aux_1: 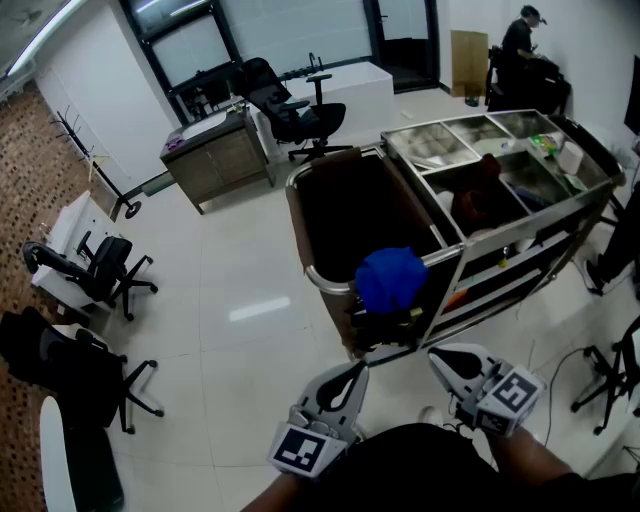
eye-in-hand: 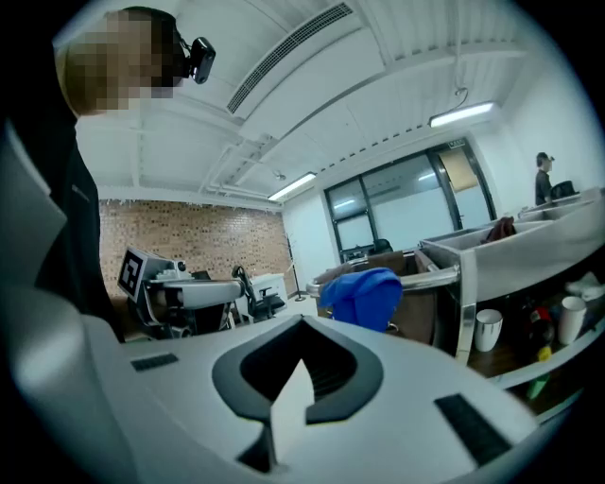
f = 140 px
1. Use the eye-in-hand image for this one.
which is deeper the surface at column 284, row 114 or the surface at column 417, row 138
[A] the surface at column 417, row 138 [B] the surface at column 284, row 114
A
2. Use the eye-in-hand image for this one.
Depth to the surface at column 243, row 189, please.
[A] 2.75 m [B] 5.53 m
A
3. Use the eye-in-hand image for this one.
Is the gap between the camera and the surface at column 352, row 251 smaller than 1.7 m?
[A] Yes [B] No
B
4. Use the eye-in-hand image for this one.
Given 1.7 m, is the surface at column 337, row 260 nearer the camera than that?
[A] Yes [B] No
B
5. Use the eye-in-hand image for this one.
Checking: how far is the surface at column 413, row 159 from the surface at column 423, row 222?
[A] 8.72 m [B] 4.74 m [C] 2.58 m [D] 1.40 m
D
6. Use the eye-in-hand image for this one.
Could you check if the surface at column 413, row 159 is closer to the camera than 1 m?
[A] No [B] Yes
A
